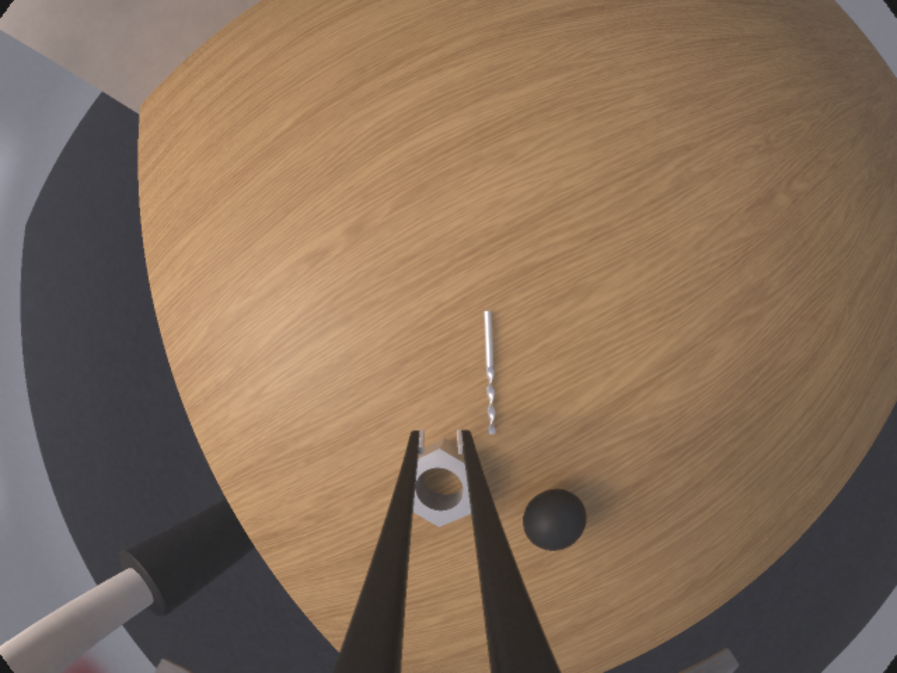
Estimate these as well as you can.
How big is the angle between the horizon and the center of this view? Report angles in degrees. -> 83
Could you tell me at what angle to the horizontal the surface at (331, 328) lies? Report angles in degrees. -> 0
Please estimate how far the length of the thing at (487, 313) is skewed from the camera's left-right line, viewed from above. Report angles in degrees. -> 88
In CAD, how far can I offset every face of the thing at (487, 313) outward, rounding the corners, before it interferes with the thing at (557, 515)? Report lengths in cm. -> 4.0
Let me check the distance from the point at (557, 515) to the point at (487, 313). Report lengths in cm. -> 10.7
